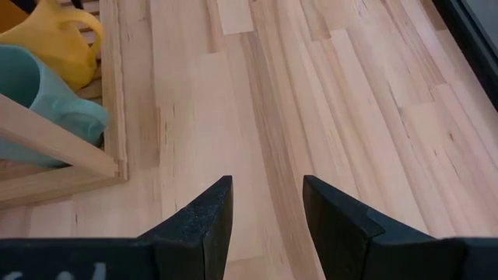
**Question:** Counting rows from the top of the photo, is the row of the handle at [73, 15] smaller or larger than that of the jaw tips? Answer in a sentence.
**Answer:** The row number is smaller for the handle at [73, 15].

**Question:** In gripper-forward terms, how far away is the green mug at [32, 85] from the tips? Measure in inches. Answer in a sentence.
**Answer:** The green mug at [32, 85] lies ahead of the gripper tips, along the gripper axis, by 5.7 in.

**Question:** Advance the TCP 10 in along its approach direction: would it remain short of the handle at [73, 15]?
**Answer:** no

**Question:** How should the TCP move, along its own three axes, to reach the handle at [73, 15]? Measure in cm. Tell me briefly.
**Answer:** Move 17.1 cm left, 8.4 cm up and 16.1 cm forward.

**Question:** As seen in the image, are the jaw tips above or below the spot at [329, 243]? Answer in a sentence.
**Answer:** The jaw tips appear above the spot at [329, 243] in the image.

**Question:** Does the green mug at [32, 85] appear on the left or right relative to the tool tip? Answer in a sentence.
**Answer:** Relative to the gripper, the green mug at [32, 85] is on the left.

